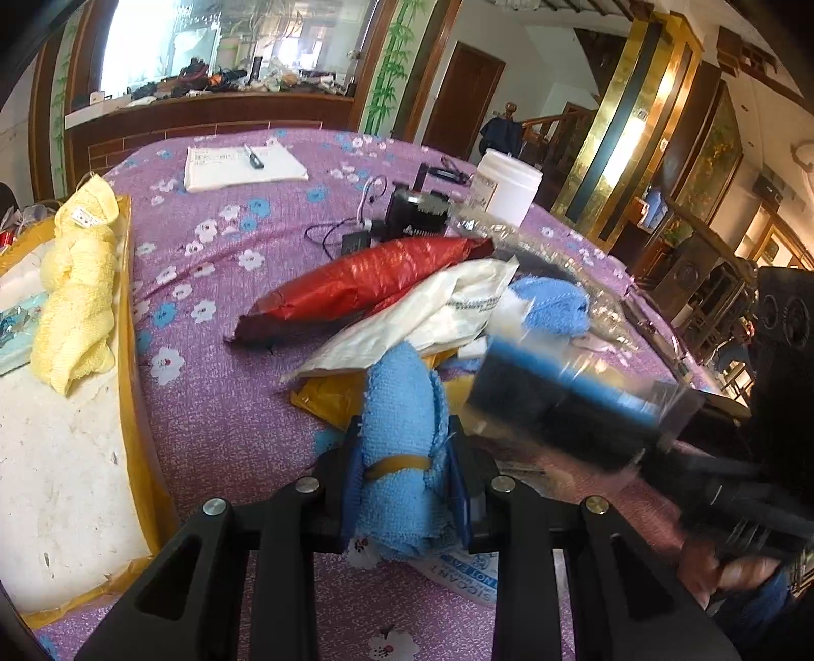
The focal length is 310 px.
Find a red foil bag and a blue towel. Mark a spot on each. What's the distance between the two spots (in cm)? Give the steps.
Red foil bag: pixel (357, 280), depth: about 13.9 cm
Blue towel: pixel (405, 416), depth: about 10.1 cm
Offset in the image plane: about 5.7 cm
Depth offset = 13.9 - 10.1 = 3.8 cm
Straight-line distance = sqrt(offset in the image plane^2 + depth offset^2) = sqrt(5.7^2 + 3.8^2) = 6.9 cm
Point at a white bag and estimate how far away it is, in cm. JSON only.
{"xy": [419, 322], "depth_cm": 12.0}
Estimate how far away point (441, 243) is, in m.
0.176
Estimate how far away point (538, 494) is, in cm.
7.1
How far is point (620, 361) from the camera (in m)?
0.273
